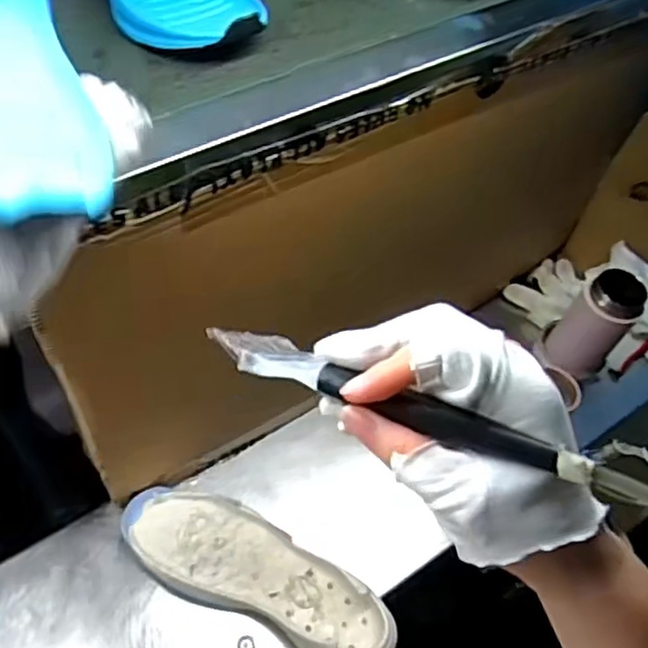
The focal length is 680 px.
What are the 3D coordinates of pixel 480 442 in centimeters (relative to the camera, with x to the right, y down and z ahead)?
(6.0, 4.6, 26.6)

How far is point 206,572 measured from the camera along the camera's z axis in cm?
65.4

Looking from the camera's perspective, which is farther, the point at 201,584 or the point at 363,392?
the point at 201,584

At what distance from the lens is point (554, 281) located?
37.96 inches

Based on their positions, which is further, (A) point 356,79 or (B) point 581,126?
(B) point 581,126

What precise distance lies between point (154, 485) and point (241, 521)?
9.9 centimetres

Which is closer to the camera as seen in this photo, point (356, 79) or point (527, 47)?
point (356, 79)

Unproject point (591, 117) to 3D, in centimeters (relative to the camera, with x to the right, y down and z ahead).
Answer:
(29.8, -23.2, 78.7)

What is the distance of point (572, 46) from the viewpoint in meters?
0.590

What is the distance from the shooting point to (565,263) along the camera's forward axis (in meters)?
0.978

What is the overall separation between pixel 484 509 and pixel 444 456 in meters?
0.024

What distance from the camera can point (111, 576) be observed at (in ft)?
2.194

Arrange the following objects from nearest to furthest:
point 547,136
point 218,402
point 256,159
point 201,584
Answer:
point 256,159, point 201,584, point 218,402, point 547,136

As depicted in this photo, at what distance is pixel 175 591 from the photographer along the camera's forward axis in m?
0.645

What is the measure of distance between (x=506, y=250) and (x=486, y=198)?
105mm

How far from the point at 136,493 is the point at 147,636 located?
0.138 metres

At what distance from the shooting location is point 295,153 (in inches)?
18.48

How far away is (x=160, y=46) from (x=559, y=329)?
554 millimetres

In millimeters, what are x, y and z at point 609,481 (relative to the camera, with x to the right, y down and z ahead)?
(100, 56, 245)

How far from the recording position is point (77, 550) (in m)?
0.687

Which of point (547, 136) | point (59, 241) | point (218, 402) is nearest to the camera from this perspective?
point (59, 241)

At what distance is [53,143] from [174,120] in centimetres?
13.4

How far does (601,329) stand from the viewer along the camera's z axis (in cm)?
77.2
